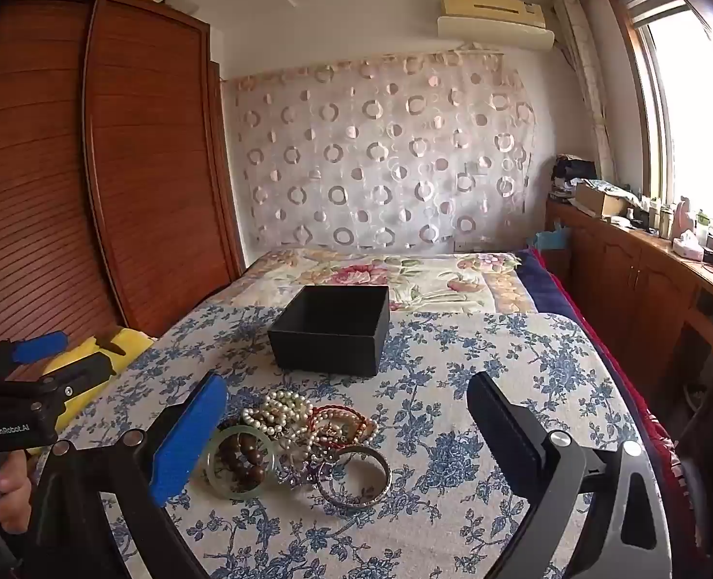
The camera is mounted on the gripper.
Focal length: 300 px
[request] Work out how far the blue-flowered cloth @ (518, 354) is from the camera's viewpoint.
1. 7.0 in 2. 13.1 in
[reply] 2
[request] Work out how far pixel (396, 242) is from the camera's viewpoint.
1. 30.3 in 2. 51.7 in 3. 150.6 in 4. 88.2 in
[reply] 4
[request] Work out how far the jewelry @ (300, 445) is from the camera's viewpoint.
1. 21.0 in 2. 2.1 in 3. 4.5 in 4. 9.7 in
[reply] 4
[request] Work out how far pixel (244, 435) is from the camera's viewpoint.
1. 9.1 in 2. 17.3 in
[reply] 1
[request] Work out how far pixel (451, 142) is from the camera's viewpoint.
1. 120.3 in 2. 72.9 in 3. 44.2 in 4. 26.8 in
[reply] 2
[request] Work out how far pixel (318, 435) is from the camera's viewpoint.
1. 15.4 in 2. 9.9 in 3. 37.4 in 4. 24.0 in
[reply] 2
